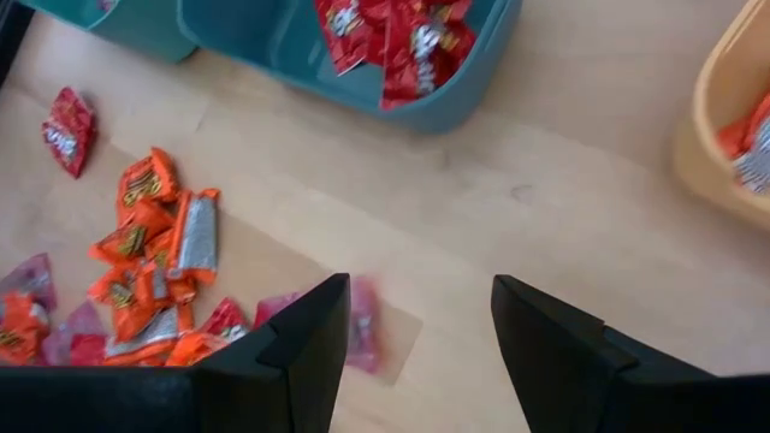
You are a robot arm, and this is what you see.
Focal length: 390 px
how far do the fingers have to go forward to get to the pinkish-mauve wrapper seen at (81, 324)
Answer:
Approx. 19.8 centimeters
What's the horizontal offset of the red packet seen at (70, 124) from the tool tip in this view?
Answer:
Left 31.9 centimeters
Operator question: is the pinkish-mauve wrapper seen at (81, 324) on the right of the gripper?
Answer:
Nope
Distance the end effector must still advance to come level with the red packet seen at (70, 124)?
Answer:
Approx. 28.6 centimeters
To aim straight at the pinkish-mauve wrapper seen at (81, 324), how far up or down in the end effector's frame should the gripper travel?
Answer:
Down 15.7 centimeters
